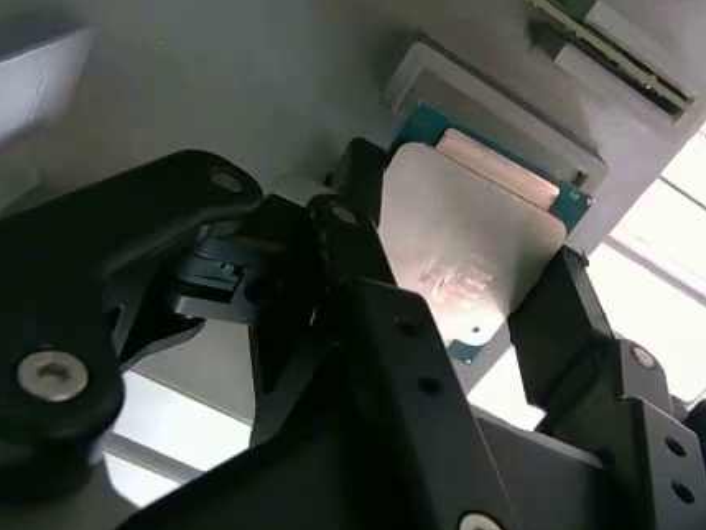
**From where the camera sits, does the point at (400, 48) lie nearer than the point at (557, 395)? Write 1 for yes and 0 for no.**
0

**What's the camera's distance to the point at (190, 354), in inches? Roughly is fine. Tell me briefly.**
Somewhere near 8 inches.

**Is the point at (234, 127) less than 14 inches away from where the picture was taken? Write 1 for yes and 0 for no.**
1

